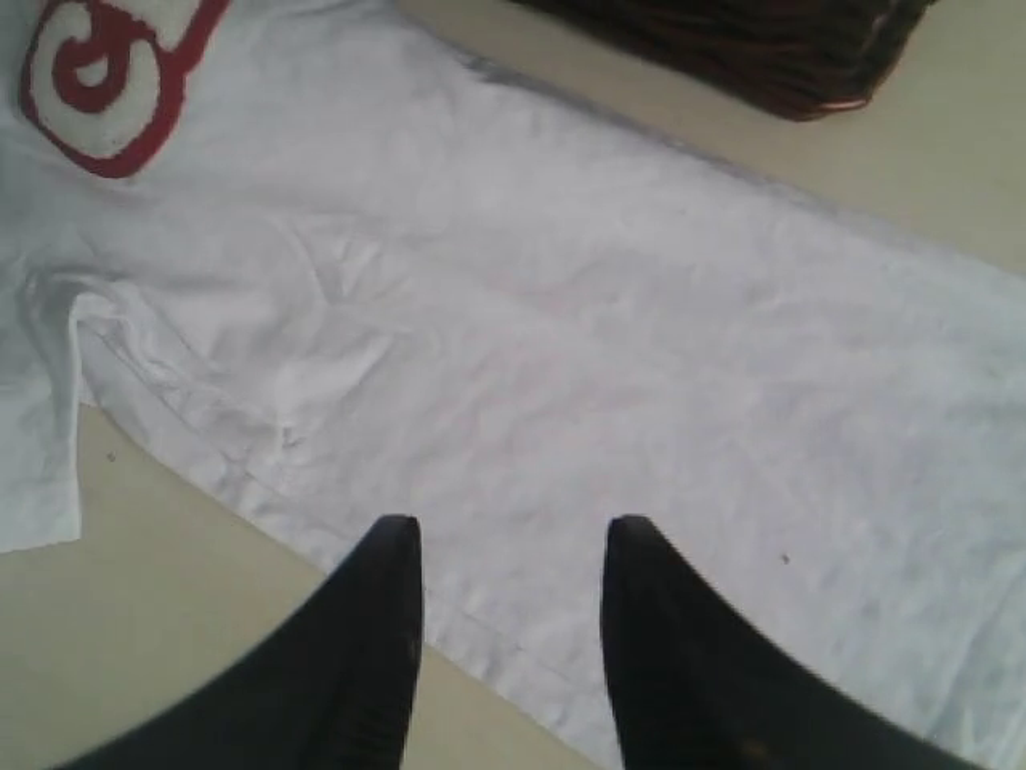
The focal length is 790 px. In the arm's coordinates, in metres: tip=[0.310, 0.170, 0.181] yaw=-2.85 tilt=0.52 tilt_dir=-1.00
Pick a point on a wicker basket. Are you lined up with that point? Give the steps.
Wicker basket: pixel (807, 60)
Where the gripper would land: (581, 503)
Error right in the picture ≈ 0.089 m
Error up in the picture ≈ 0.174 m
Picture right, in the arm's axes = (cos(yaw), sin(yaw)) = (cos(-2.85), sin(-2.85)) = (-0.958, -0.287)
Picture up, in the arm's axes = (-sin(yaw), cos(yaw)) = (0.287, -0.958)
Move = error right · picture right + error up · picture up = 0.089 · (-0.958, -0.287) + 0.174 · (0.287, -0.958) = (-0.035, -0.192) m
New position = tip + move = (0.310, 0.170) + (-0.035, -0.192) = (0.275, -0.022) m
Length of the move = √((-0.035)² + (-0.192)²) = 0.195 m
Lined up (within 0.02 m)? 0.195 ≥ 0.02, so no
